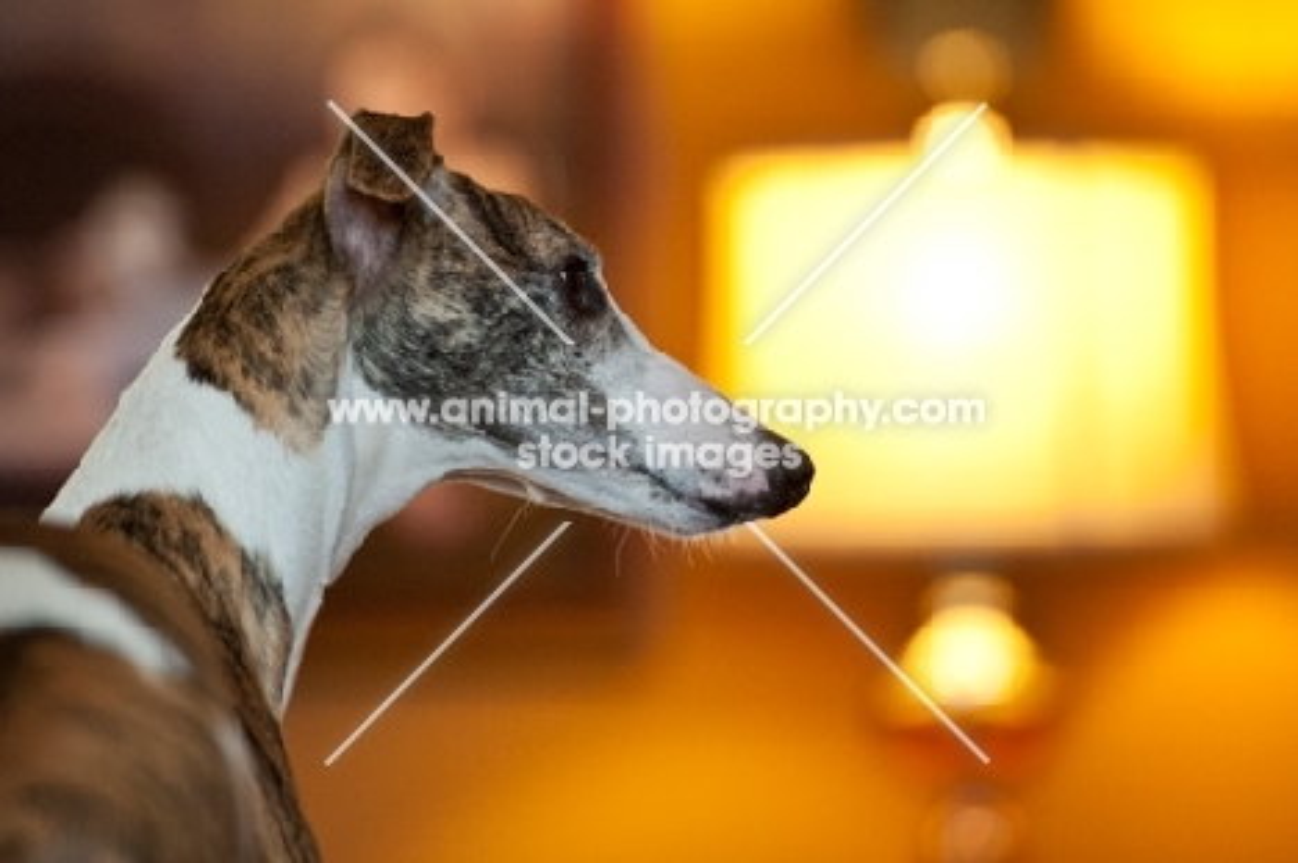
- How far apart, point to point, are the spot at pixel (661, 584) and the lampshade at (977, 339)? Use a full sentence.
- Measured in 3D, the distance from the spot at pixel (661, 584) to the lampshade at (977, 339) is 0.34 metres.
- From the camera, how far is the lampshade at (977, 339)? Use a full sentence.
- By my estimate, the lampshade at (977, 339) is 2.16 metres from the camera.
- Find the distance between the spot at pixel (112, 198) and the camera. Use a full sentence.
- From where the picture was taken, the spot at pixel (112, 198) is about 2.31 metres away.
